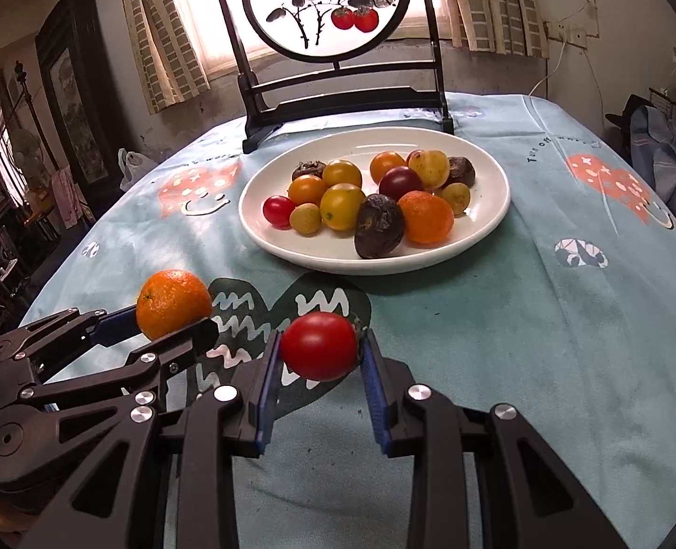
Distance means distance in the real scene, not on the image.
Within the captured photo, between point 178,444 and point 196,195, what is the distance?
0.39 m

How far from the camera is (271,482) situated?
0.12 m

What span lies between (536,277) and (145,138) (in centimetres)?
178.9

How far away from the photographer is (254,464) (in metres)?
0.13

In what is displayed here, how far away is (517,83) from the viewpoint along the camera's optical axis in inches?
29.35

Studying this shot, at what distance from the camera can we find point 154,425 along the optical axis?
0.06 m

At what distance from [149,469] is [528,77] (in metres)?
1.27

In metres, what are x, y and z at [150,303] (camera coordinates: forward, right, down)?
(0.128, -0.097, 0.016)

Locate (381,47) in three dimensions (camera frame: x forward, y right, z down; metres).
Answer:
(0.806, 0.171, -0.818)

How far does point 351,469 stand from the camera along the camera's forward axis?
0.405ft

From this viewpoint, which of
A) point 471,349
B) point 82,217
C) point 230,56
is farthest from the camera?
point 82,217

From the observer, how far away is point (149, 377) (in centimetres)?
9.4

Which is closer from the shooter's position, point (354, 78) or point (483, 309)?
point (483, 309)

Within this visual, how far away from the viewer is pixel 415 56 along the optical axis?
0.80 m

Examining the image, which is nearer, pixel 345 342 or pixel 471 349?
pixel 345 342

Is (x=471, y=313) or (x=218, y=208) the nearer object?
(x=471, y=313)

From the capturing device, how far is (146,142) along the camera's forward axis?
1.25 metres

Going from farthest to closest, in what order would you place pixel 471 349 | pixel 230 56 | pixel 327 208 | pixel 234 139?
1. pixel 230 56
2. pixel 234 139
3. pixel 327 208
4. pixel 471 349

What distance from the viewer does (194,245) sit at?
28.3 cm

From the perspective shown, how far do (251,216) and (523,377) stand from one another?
24.6cm

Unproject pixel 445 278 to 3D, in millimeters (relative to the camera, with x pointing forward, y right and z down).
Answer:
(197, 77, 3)

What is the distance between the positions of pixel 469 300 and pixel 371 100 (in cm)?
40.6

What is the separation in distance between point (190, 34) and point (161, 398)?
4.423ft
